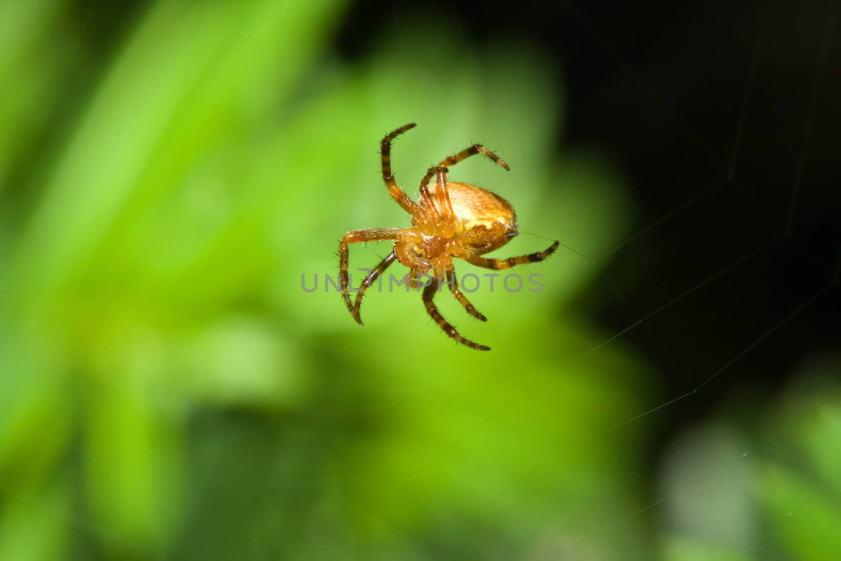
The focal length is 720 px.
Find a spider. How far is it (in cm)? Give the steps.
Position in the image: (440, 234)
Edges: (346, 303), (509, 168)
Size in the image = √((509 - 346)² + (303 - 168)²) = 212 px
Physical size ≈ 1.2 cm
Depth = focal length · physical size / size in the image = 720 · 1.2 / 212 = 4.1 cm
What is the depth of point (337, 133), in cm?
3.9
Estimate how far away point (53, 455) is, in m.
0.03
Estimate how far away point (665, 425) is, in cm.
4.2
